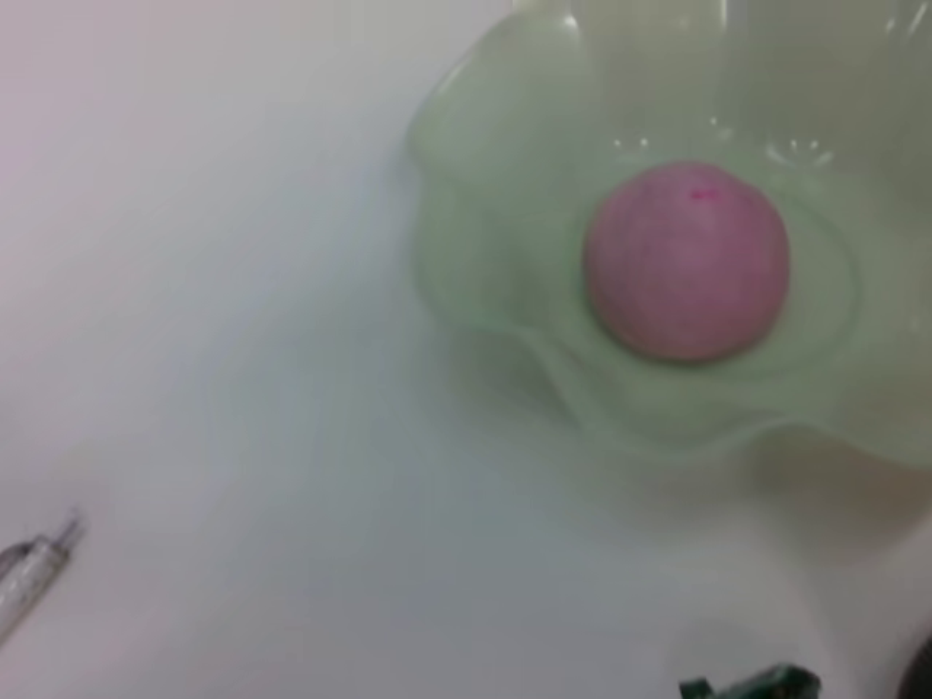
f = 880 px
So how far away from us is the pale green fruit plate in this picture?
29.2 centimetres.
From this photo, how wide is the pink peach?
6.5 centimetres.
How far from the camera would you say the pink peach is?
26.6 centimetres.
